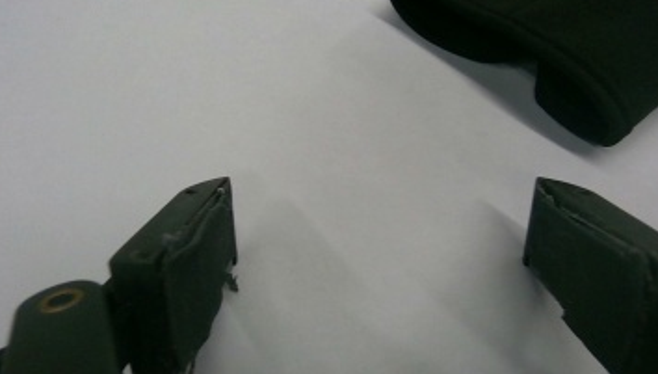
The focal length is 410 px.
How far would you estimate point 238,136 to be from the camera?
129 millimetres

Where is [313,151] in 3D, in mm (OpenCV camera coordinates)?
(-5, -11, 125)

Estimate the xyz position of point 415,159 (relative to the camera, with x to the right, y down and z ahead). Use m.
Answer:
(0.027, -0.009, 0.123)

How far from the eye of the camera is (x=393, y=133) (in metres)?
0.127

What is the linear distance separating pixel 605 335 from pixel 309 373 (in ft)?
0.208

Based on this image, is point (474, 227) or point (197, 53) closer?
point (474, 227)

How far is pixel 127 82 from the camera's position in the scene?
0.462 feet

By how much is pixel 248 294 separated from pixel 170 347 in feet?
0.143

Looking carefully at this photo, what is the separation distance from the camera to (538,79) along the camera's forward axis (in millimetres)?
133

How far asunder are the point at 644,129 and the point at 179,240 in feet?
0.461

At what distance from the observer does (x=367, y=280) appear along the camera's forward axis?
4.22 inches

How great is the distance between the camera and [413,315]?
0.337 ft

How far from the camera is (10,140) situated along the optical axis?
0.431 feet

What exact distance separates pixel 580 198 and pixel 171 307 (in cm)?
7.7

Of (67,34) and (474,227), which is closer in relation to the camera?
(474,227)

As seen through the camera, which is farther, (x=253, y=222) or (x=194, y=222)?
(x=253, y=222)

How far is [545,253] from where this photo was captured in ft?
0.270
